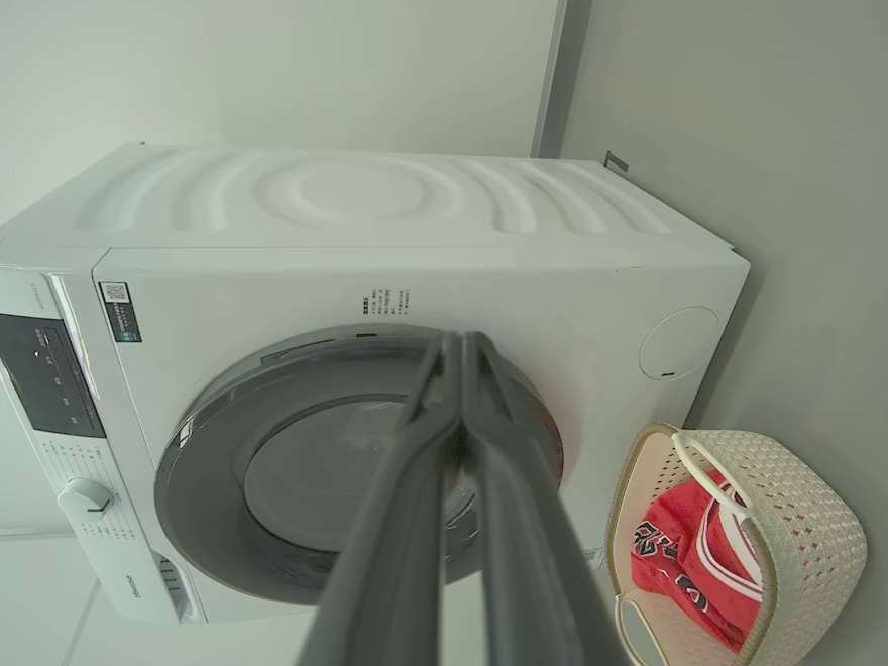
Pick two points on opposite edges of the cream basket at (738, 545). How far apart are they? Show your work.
Real size ~ 28.9 cm
Edge pixels: (609, 545), (865, 545)
Apparent size = 865 - 609 = 256 px
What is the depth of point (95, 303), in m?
0.472
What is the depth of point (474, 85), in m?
1.022
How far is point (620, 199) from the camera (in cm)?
76.3
